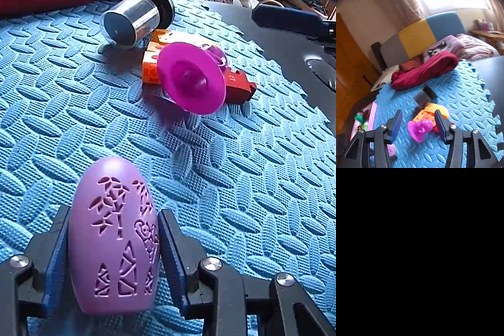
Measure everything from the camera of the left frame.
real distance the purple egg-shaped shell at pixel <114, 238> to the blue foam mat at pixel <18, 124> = 10.8 centimeters
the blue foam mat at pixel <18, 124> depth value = 14.4 centimeters
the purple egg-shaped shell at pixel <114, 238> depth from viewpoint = 9.5 centimeters
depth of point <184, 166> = 16.4 centimeters
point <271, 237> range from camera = 15.4 centimeters
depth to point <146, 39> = 23.0 centimeters
